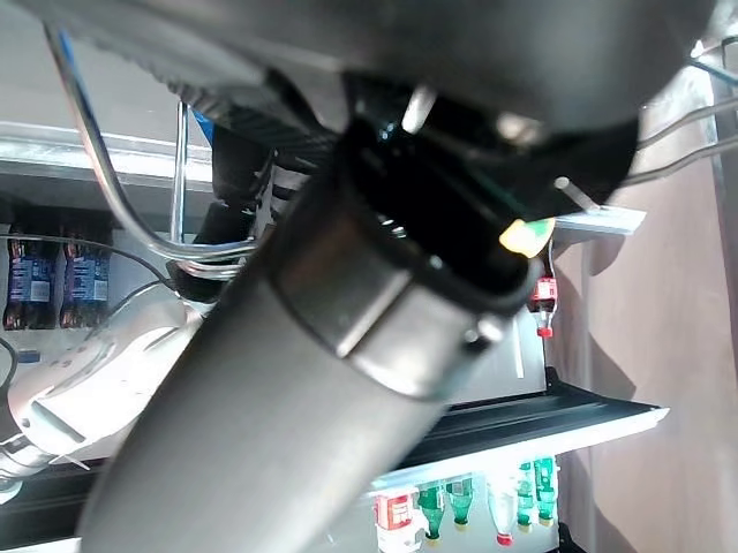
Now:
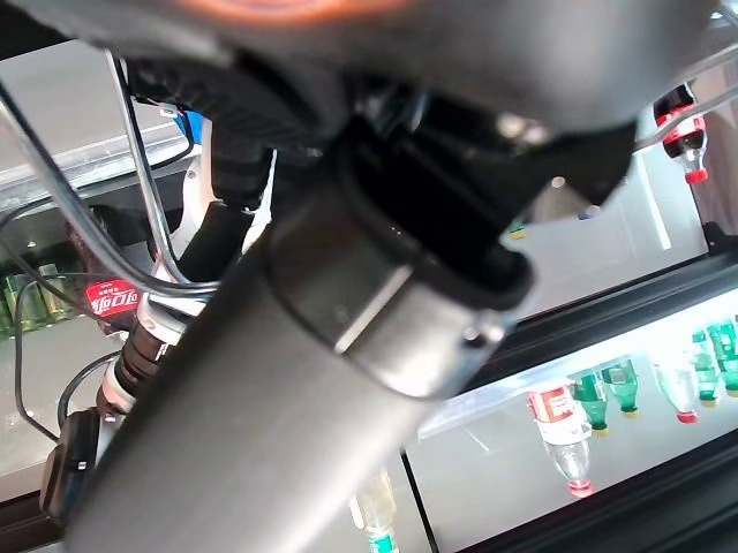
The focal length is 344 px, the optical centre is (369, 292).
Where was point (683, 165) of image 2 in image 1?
[537, 321]
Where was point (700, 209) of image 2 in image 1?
[546, 353]
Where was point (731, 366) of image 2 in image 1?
[545, 497]
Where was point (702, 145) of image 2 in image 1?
[553, 310]
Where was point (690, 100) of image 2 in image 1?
[551, 275]
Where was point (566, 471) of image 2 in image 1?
out of view
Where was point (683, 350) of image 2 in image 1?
[511, 476]
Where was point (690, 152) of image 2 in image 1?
[543, 313]
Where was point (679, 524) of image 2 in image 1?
out of view
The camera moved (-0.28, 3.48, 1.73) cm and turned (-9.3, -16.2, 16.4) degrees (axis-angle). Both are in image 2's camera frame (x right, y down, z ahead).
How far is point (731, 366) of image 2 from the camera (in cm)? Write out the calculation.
Same point in image 1: (545, 497)
Lens distortion: too large to triangulate
Depth ~ 55.5 cm
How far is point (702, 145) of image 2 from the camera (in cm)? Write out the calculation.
Same point in image 1: (553, 310)
Lens distortion: too large to triangulate
Depth ~ 49.8 cm
